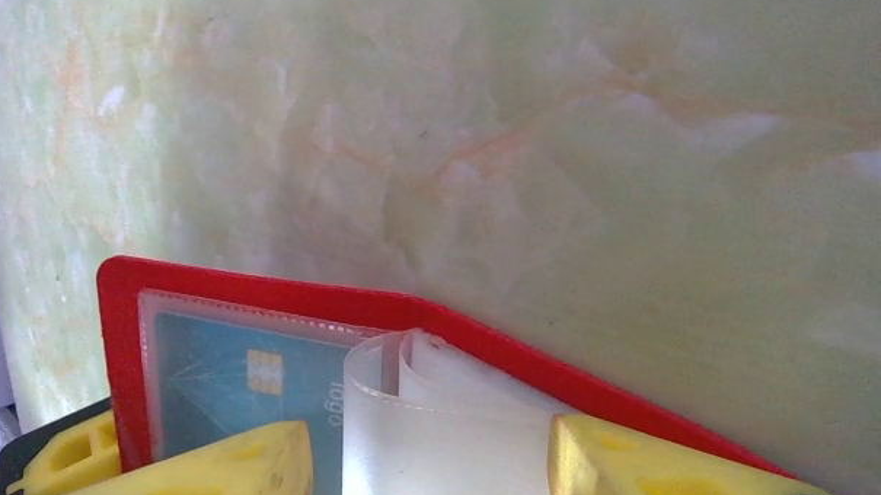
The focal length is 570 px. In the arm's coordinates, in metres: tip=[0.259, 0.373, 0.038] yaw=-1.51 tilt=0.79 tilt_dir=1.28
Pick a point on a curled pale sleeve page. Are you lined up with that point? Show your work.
Curled pale sleeve page: pixel (446, 434)
Spot straight below the gripper: (461, 425)
Gap right in the image ~ -0.002 m
Gap up in the image ~ -0.002 m
Image right, in the arm's axes = (cos(yaw), sin(yaw)) = (cos(-1.51), sin(-1.51)) = (0.061, -0.998)
Image up, in the arm's axes = (-sin(yaw), cos(yaw)) = (0.998, 0.061)
Move = gap right * image right + gap up * image up = -0.002 * (0.061, -0.998) + (-0.002) * (0.998, 0.061) = (-0.002, 0.002) m
New position = tip + move = (0.259, 0.373) + (-0.002, 0.002) = (0.257, 0.375) m
Length of the move = sqrt((-0.002)**2 + 0.002**2) = 0.003 m
Lined up (within 0.02 m)? 0.003 < 0.02, so yes
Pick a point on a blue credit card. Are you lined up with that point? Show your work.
Blue credit card: pixel (232, 379)
Spot straight below the gripper: (461, 425)
Gap right in the image ~ -0.055 m
Gap up in the image ~ -0.004 m
Image right, in the arm's axes = (cos(yaw), sin(yaw)) = (cos(-1.51), sin(-1.51)) = (0.061, -0.998)
Image up, in the arm's axes = (-sin(yaw), cos(yaw)) = (0.998, 0.061)
Move = gap right * image right + gap up * image up = -0.055 * (0.061, -0.998) + (-0.004) * (0.998, 0.061) = (-0.007, 0.055) m
New position = tip + move = (0.259, 0.373) + (-0.007, 0.055) = (0.252, 0.428) m
Length of the move = sqrt((-0.007)**2 + 0.055**2) = 0.055 m
Lined up (within 0.02 m)? 0.055 >= 0.02, so no
